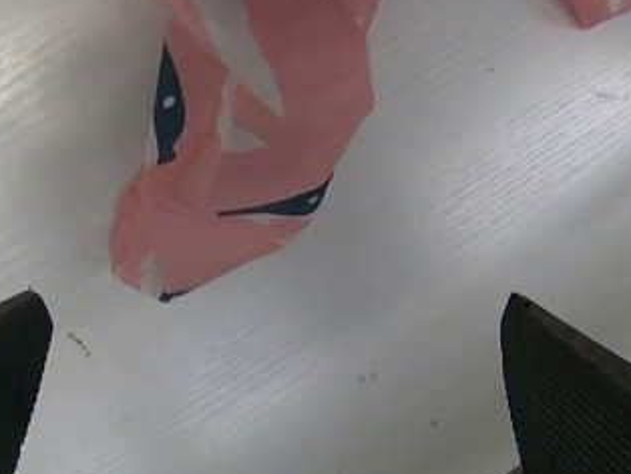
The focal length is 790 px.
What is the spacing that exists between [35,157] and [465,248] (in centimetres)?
17.8

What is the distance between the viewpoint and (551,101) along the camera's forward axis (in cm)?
33.8

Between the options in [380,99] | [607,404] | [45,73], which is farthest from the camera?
[380,99]

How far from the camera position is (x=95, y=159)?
28.9 centimetres

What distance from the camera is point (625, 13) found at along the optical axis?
0.341m

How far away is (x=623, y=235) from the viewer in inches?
14.24

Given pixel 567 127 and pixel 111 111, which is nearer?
pixel 111 111

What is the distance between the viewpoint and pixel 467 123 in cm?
32.9

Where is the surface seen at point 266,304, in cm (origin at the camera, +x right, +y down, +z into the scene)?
(-2.0, 2.7, 31.8)

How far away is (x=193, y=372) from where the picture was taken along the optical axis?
314 millimetres

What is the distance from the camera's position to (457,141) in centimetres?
32.9

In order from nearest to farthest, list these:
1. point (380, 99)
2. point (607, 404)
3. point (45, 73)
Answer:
1. point (607, 404)
2. point (45, 73)
3. point (380, 99)

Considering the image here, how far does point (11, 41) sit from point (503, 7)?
0.193m

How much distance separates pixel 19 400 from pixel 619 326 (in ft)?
0.998

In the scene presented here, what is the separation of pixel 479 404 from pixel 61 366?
0.181 metres

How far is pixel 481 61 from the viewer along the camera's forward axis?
0.326 meters

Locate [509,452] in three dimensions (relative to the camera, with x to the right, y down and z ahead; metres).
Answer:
(0.089, 0.099, 0.365)

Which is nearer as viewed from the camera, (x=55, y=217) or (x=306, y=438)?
(x=55, y=217)

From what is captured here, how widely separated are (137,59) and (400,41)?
0.104m

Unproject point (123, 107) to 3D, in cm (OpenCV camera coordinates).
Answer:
(-7.1, -4.8, 28.8)

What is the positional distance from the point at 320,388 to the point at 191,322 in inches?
2.46

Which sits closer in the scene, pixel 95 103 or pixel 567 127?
pixel 95 103

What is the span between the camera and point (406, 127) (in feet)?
1.056
